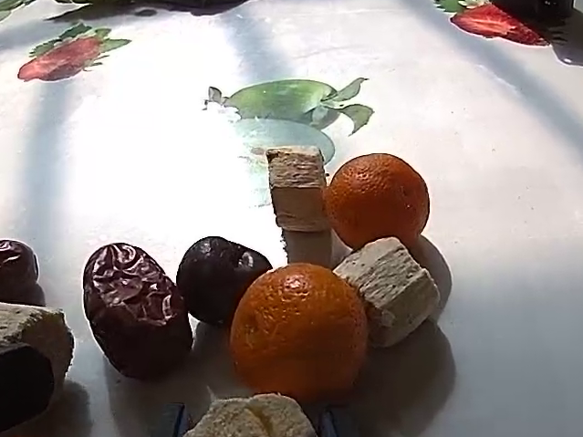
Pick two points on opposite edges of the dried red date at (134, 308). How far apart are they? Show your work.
Physical size: about 2.5 cm
Edge pixels: (91, 328), (177, 290)
Size in pixels = sqrt((177 - 91)^2 + (328 - 290)^2) = 94 px
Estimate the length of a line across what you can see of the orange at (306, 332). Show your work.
Physical size: about 3.1 cm
Edge pixels: (234, 316), (366, 346)
Size in pixels = sqrt((366 - 234)^2 + (346 - 316)^2) = 135 px
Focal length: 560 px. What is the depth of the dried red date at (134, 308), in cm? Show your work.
Distance from the camera = focal length * physical size / size in pixels = 560 * 2.5 / 94 = 14.9 cm
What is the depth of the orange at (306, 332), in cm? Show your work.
Distance from the camera = focal length * physical size / size in pixels = 560 * 3.1 / 135 = 12.9 cm
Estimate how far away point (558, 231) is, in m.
0.164
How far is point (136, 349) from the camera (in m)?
0.138
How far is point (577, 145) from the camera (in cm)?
19.2
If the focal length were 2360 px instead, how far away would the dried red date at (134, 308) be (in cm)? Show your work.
Distance from the camera = focal length * physical size / size in pixels = 2360 * 2.5 / 94 = 62.8 cm
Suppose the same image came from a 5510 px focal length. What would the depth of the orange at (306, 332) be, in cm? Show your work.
Distance from the camera = focal length * physical size / size in pixels = 5510 * 3.1 / 135 = 126.5 cm
